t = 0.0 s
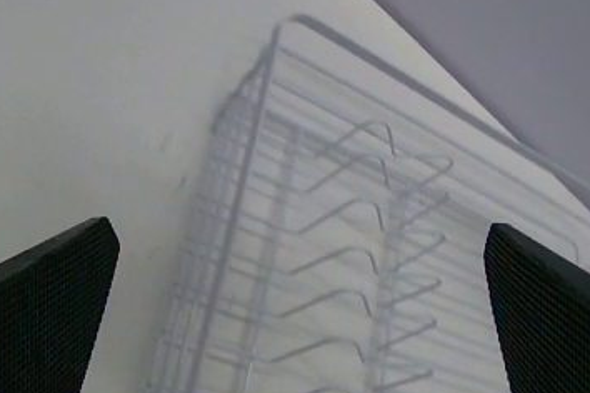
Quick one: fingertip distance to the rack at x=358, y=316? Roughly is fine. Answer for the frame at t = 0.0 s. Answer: 14 inches
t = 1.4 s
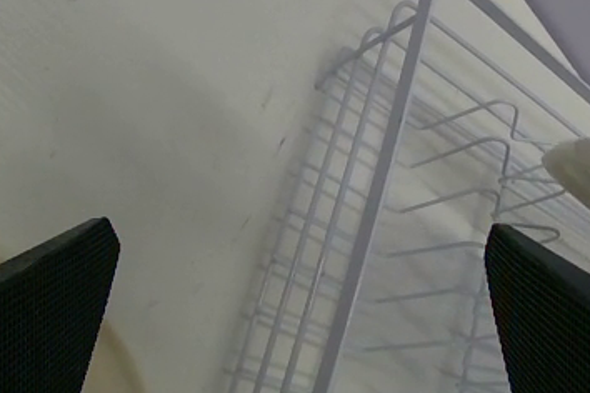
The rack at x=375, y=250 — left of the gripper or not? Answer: nope
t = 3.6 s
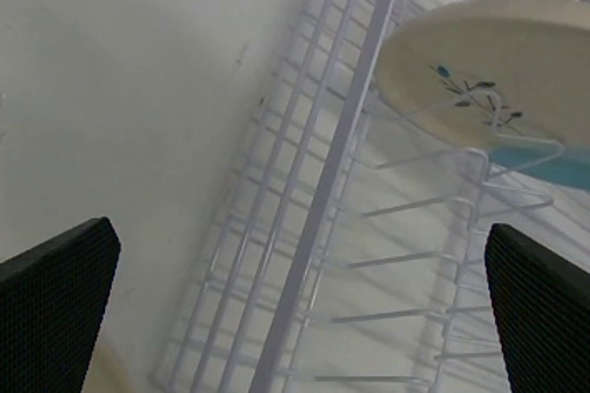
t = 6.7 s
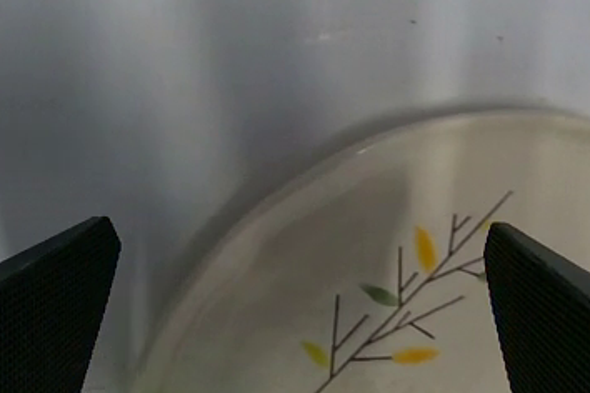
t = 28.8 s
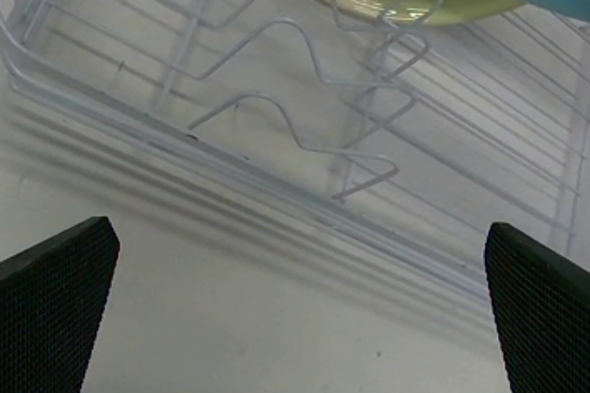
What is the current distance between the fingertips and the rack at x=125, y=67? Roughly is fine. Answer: 8 inches
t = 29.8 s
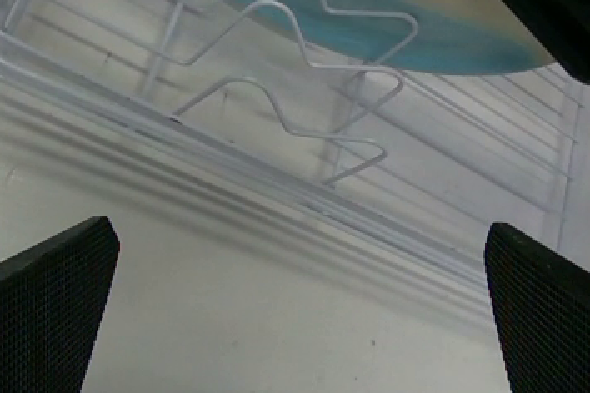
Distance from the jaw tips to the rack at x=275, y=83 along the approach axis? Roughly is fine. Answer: 7 inches
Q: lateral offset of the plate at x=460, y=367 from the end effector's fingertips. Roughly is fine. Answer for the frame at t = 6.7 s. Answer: right by 2 inches
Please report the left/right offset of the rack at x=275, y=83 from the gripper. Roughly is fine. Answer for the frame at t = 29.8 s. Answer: left by 1 inch
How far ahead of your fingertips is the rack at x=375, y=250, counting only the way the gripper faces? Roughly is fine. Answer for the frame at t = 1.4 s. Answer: 6 inches
